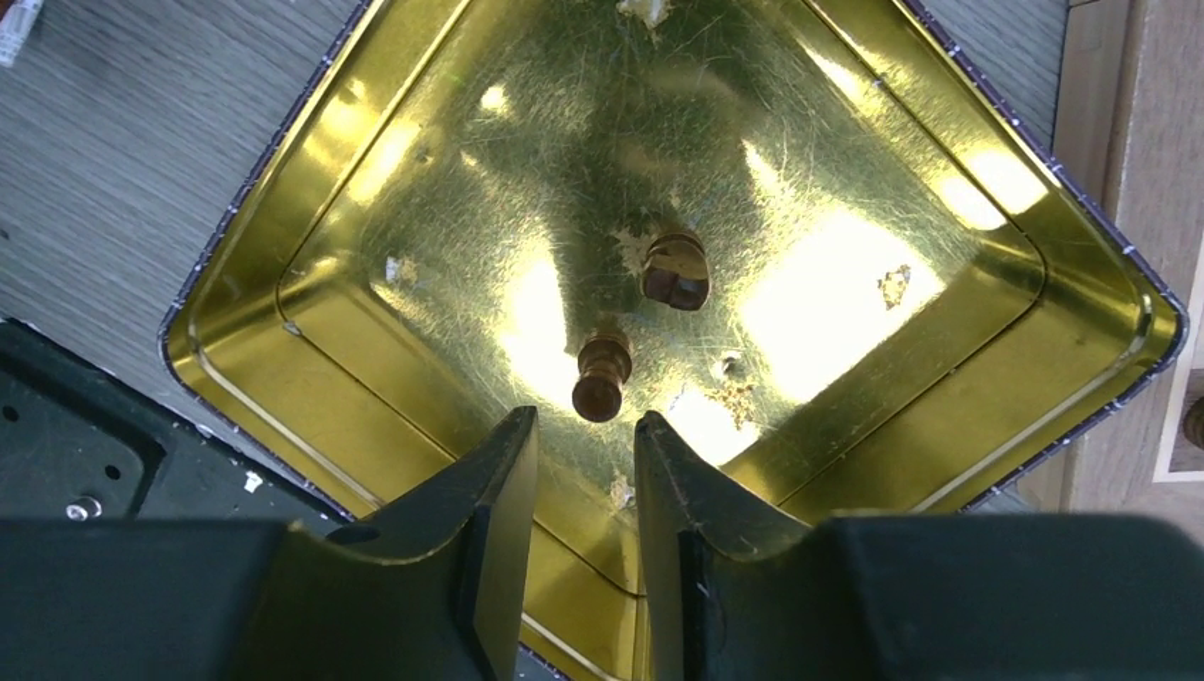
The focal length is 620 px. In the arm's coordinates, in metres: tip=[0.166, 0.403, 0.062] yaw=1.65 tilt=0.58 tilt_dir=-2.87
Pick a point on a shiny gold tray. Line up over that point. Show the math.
Shiny gold tray: at (934, 315)
Where the gripper would land: (588, 404)
Gap right in the picture ≈ 0.096 m
Gap up in the picture ≈ 0.019 m
Picture right, in the arm's axes = (cos(yaw), sin(yaw)) = (cos(1.65), sin(1.65)) = (-0.079, 0.997)
Picture up, in the arm's axes = (-sin(yaw), cos(yaw)) = (-0.997, -0.079)
Move = gap right × picture right + gap up × picture up = 0.096 × (-0.079, 0.997) + 0.019 × (-0.997, -0.079) = (-0.027, 0.094) m
New position = tip + move = (0.166, 0.403) + (-0.027, 0.094) = (0.139, 0.497) m
Length of the move = √((-0.027)² + 0.094²) = 0.098 m
Lined up already (within 0.02 m)? 0.098 ≥ 0.02, so no
